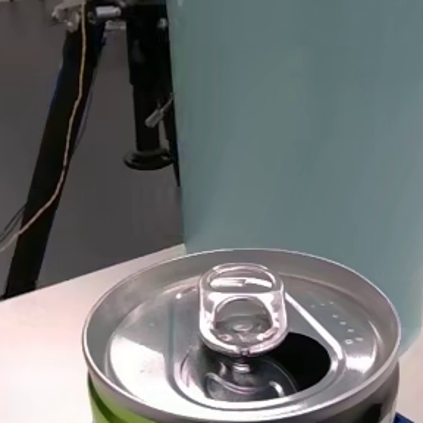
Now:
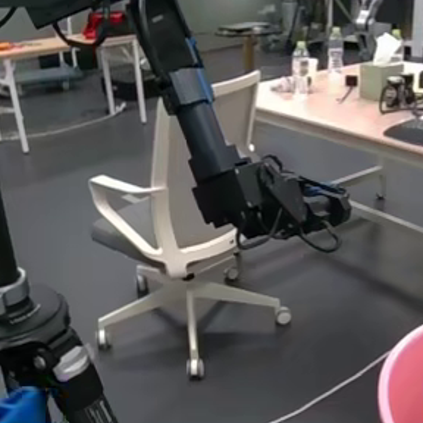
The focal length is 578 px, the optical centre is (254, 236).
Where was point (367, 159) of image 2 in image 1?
out of view
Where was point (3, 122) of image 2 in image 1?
hidden
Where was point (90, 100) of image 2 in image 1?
hidden
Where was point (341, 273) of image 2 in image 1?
hidden
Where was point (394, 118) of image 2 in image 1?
out of view
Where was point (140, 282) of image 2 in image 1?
hidden
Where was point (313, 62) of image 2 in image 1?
out of view
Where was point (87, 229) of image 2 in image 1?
hidden
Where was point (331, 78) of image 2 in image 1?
out of view
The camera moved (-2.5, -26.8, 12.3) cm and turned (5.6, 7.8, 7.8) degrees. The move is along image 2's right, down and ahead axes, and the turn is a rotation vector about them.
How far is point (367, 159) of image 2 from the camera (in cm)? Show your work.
Match in image 1: out of view, so can't triangulate
Depth by eye ≈ 383.2 cm
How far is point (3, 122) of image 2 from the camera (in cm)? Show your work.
Match in image 1: hidden, so can't triangulate
Depth by eye ≈ 517.5 cm
